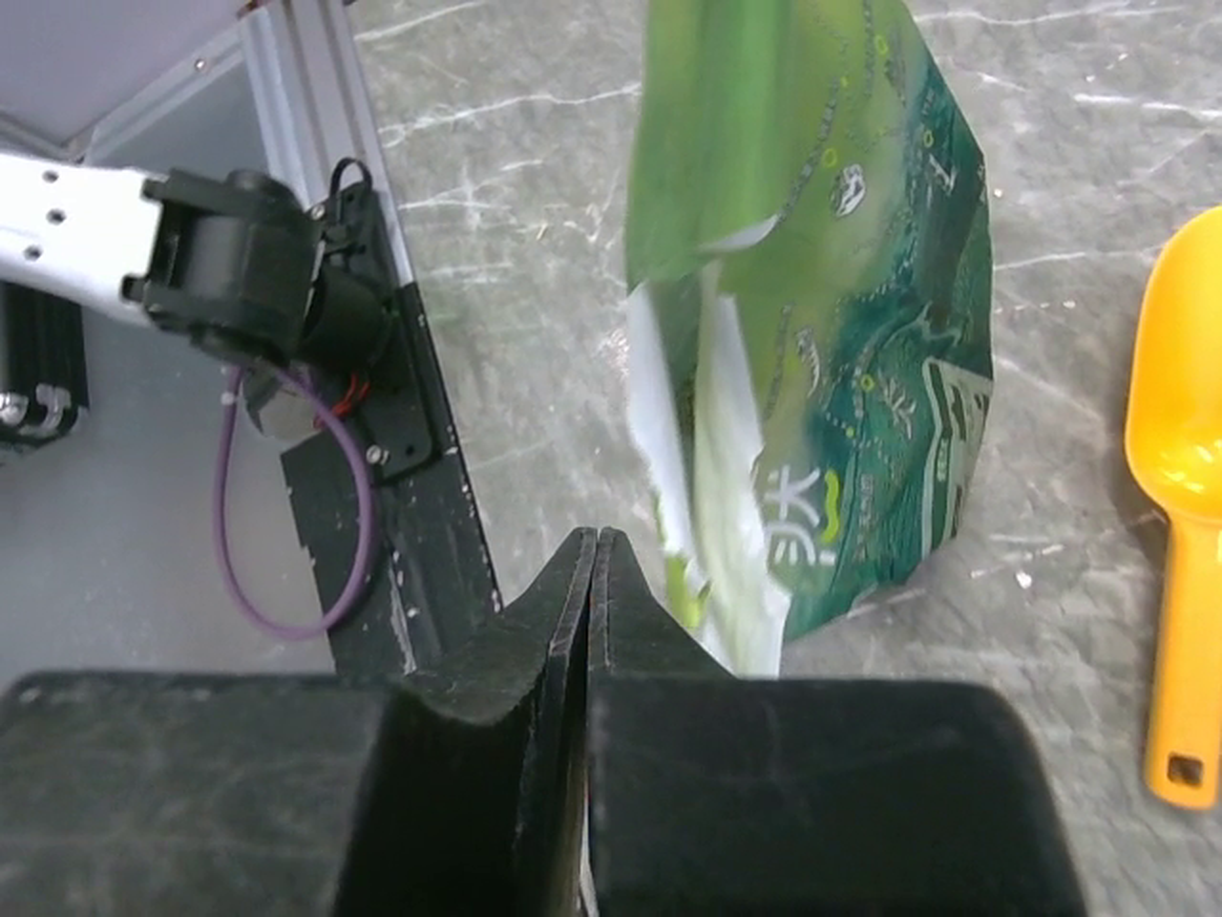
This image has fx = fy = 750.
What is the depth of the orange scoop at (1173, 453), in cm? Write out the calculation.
Physical size ≈ 22.0 cm
Opposite edges: (1173, 237), (1173, 803)
Apparent size = 803 − 237 = 566 px
Distance from the camera = focal length × physical size / apparent size = 750 × 22.0 / 566 = 29.2 cm
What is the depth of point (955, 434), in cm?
27.5
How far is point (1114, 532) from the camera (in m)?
0.325
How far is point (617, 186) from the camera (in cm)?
43.6
